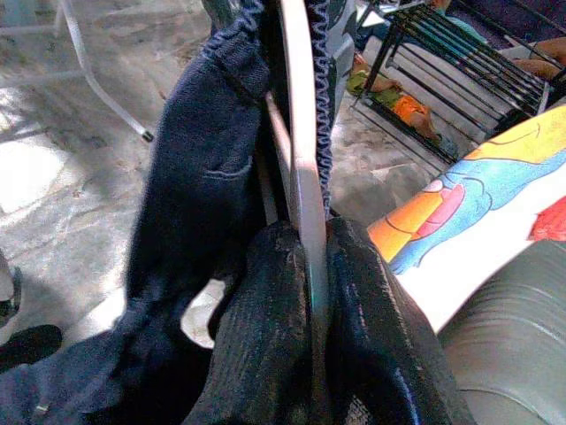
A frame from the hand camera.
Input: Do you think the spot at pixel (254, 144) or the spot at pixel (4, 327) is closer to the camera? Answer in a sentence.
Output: The spot at pixel (254, 144) is closer.
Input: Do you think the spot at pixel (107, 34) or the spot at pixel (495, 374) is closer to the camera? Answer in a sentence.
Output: The spot at pixel (495, 374) is closer.
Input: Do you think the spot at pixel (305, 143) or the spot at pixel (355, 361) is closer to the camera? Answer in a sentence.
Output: The spot at pixel (355, 361) is closer.
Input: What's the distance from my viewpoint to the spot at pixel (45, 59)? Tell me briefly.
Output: Roughly 40.3 inches.
